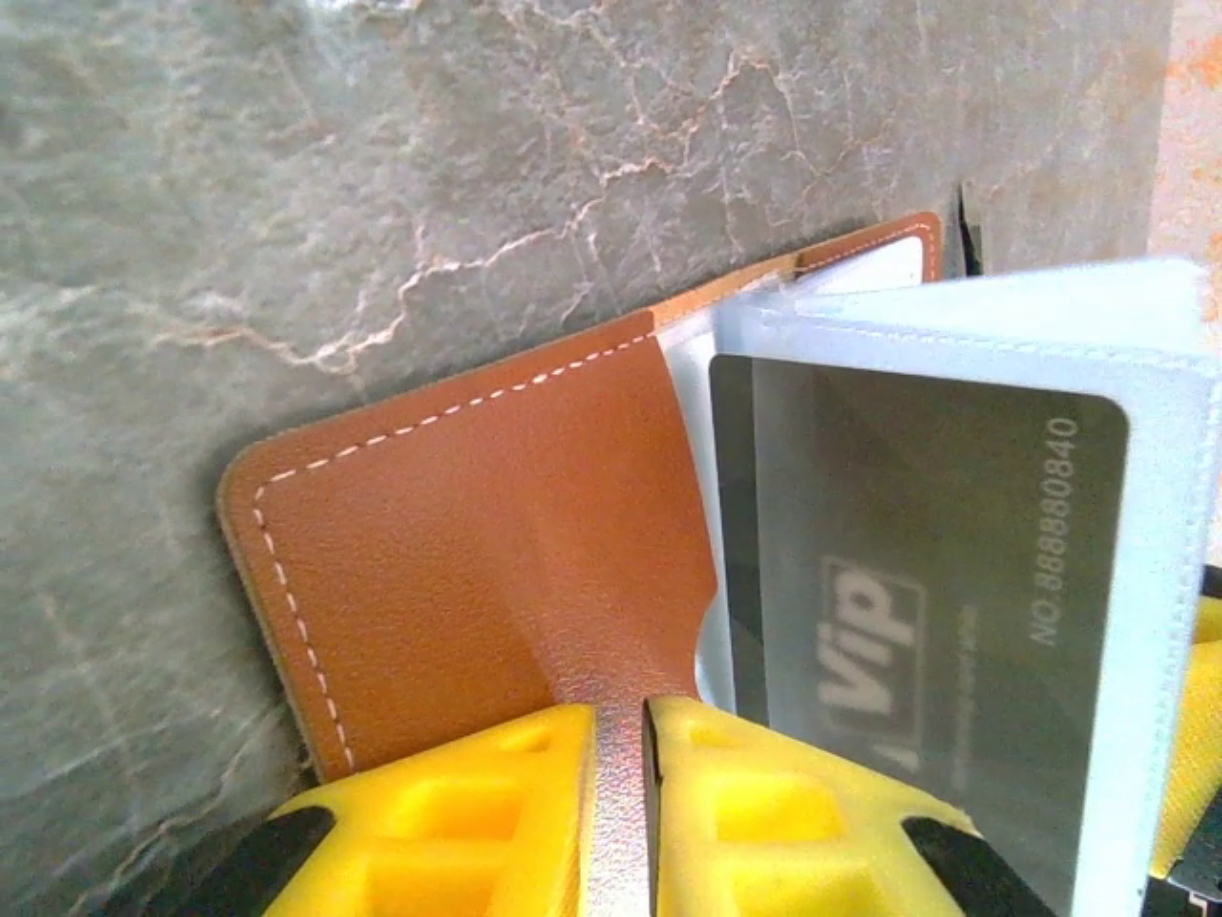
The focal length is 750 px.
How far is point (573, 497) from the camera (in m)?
0.09
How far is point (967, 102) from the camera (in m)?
0.20
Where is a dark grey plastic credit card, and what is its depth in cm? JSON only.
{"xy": [919, 526], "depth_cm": 9.1}
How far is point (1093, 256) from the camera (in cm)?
36.1
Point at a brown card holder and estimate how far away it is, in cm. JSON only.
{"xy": [468, 553], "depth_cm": 8.1}
